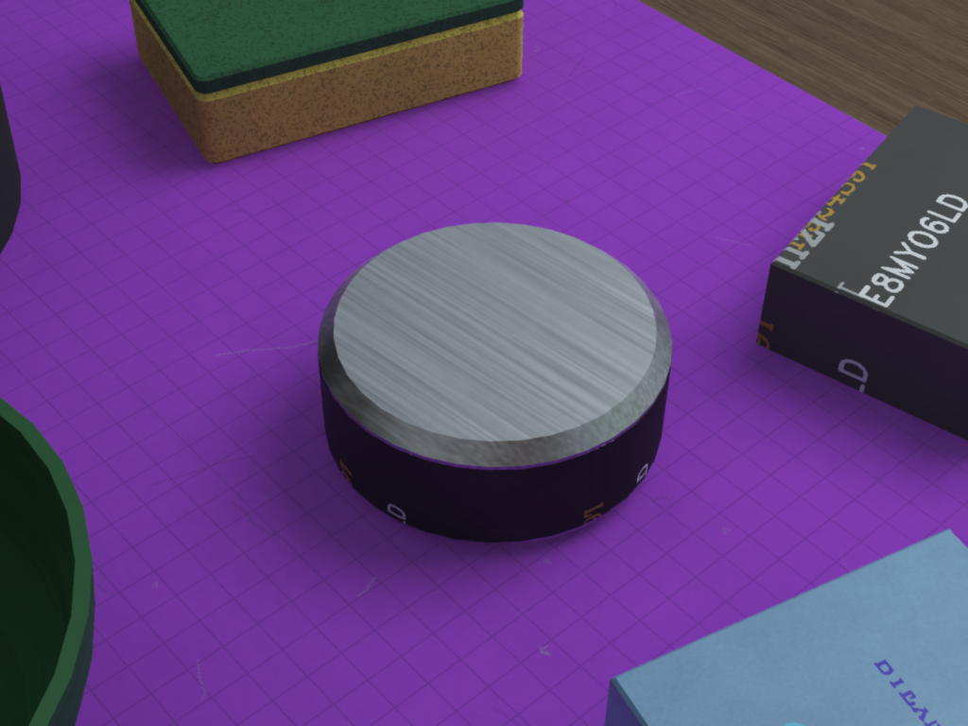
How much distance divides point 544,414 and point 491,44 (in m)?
0.18

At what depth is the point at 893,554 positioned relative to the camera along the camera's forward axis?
318mm

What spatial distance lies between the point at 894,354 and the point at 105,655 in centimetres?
20.3

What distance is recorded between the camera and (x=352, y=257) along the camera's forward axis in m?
0.43

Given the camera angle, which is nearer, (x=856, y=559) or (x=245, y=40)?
(x=856, y=559)

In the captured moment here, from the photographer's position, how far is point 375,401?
0.34 m

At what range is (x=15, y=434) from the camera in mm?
293

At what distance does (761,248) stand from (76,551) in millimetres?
234

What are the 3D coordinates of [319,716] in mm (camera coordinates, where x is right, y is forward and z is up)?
(-35, 318, -75)

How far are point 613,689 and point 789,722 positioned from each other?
1.37 inches

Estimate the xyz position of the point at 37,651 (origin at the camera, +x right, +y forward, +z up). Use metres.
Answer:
(-0.090, 0.300, -0.058)

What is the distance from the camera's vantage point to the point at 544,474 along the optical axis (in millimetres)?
332

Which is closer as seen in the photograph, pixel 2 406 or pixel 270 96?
pixel 2 406

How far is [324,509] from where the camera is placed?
14.15 inches

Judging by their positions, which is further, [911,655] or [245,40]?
[245,40]

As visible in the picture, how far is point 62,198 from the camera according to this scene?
0.45m

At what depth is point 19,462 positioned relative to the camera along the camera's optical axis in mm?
298
